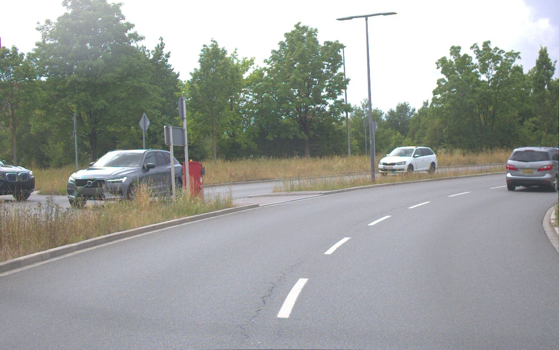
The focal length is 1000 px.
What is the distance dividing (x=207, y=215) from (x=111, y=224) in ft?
15.4

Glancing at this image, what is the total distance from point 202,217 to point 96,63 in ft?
135

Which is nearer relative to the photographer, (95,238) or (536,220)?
(95,238)

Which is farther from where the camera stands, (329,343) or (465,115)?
(465,115)

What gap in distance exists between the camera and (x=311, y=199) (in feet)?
98.9

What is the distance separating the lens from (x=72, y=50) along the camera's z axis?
61494 mm

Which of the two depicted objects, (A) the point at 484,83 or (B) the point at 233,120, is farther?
(A) the point at 484,83

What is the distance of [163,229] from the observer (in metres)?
19.1

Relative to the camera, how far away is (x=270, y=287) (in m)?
11.6

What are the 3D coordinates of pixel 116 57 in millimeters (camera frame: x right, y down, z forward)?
(-10124, -7072, 62441)

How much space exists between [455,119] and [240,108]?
17356 millimetres

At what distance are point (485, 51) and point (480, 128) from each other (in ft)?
18.8

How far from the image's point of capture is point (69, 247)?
15.1m

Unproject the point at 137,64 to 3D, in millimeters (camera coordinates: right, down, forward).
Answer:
(-8726, -6566, 61969)

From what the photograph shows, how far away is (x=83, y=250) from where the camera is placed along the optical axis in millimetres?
15264

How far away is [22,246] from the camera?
15.2 metres

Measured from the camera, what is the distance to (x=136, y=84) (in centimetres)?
6169

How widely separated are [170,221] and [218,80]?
4004 cm

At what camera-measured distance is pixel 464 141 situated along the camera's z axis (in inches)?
2968

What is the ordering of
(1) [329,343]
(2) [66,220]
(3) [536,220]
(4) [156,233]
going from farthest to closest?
(3) [536,220] → (4) [156,233] → (2) [66,220] → (1) [329,343]

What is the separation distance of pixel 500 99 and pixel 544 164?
38456 mm

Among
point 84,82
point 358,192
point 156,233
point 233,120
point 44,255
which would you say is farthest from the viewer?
point 233,120

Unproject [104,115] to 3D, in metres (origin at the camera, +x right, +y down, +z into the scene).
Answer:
(-10.87, -3.50, 62.73)
